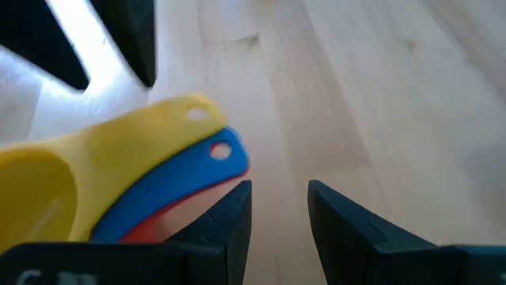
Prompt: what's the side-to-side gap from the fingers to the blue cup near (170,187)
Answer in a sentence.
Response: For the fingers to line up with the blue cup near (170,187), the hand should shift 4.4 centimeters left.

